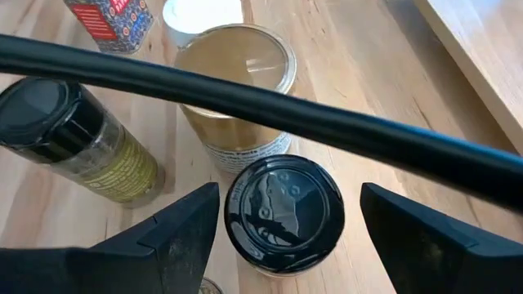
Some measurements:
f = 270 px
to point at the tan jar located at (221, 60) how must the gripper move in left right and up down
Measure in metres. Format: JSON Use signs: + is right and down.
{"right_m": -0.032, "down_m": -0.051}
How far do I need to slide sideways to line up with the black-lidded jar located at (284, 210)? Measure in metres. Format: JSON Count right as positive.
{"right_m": -0.004}
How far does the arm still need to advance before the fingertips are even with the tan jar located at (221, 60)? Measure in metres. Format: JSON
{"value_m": 0.035}
